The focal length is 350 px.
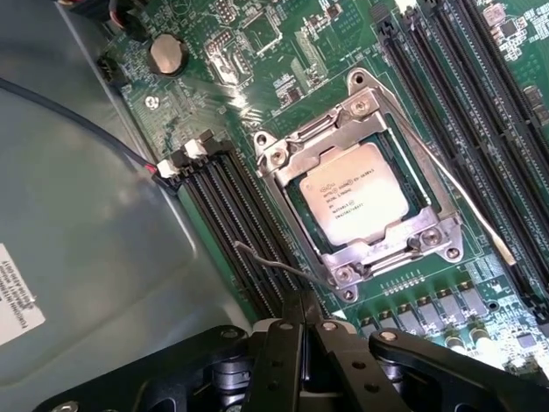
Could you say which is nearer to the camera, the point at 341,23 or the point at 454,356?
the point at 454,356

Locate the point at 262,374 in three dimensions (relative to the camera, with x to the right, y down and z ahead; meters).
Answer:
(-0.003, 0.039, 0.080)

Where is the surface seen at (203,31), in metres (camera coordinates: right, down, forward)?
(-0.037, -0.092, 0.181)

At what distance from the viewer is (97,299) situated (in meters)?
0.134

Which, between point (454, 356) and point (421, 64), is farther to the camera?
point (421, 64)

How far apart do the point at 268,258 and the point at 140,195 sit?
7.7 centimetres

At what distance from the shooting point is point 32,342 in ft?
0.352

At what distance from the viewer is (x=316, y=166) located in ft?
0.557

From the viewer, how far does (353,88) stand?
0.164m

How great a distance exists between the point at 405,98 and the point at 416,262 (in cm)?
7.9

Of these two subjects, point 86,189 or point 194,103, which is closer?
point 86,189

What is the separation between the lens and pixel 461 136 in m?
0.151

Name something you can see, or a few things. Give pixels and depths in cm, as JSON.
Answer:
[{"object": "cpu", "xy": [365, 193], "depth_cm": 16.5}, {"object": "round coin battery", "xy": [166, 54], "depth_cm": 18.5}]

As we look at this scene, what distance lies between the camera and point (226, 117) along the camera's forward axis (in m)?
0.187

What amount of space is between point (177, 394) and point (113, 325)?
6.4 cm

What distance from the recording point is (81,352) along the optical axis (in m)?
0.119

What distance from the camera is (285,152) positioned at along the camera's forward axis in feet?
0.570

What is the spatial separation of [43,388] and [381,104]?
167 mm
